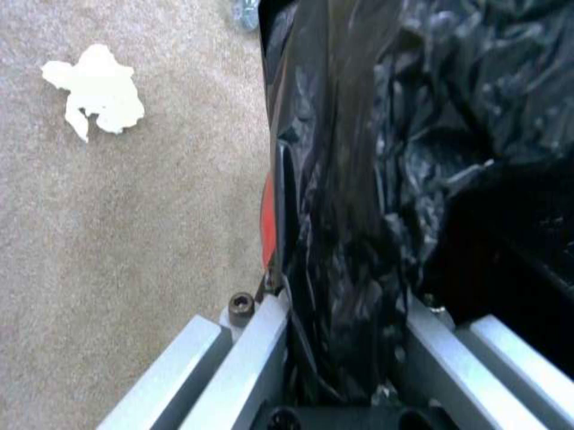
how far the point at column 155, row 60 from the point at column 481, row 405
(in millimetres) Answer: 437 mm or so.
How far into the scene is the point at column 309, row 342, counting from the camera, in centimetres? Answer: 9.7 cm or so.
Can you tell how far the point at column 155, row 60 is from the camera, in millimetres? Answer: Depth: 395 mm.
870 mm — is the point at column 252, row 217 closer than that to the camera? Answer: Yes
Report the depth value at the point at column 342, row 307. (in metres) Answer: Its depth is about 0.090 m.
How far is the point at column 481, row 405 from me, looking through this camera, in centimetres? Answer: Maybe 7.2 cm.
